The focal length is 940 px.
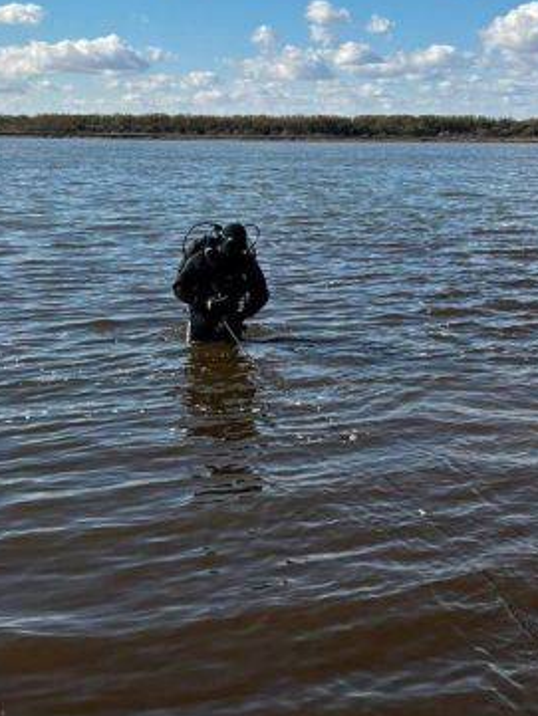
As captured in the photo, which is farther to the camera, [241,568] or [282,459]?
[282,459]

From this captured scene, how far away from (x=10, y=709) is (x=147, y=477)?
3.23m

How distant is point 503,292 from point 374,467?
981cm

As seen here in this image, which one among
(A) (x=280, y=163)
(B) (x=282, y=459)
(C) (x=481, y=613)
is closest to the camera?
(C) (x=481, y=613)

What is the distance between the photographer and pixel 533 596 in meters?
5.80

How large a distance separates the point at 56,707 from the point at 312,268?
16362mm

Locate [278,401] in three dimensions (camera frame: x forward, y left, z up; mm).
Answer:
(10175, -95, -470)

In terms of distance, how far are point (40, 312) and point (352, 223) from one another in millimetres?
17518

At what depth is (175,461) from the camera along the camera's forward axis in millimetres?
8070

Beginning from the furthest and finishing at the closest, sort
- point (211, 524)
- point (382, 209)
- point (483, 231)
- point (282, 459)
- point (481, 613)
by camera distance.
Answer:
point (382, 209) → point (483, 231) → point (282, 459) → point (211, 524) → point (481, 613)

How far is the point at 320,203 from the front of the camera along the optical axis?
125 feet

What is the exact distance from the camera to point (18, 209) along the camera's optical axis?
3207 cm

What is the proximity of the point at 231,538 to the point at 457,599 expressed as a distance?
1.62 metres

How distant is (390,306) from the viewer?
15616 millimetres

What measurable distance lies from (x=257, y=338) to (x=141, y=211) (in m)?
20.7

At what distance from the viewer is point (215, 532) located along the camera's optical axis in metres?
6.62

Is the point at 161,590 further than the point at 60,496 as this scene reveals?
No

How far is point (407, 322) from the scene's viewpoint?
14.3 metres

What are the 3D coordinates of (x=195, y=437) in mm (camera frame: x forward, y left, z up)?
(8758, 695, -741)

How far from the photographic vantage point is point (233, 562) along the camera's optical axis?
6.17m

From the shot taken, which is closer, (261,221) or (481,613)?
(481,613)

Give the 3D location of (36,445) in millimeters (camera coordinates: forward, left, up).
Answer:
(8178, 2055, -770)

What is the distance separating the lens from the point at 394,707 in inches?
183
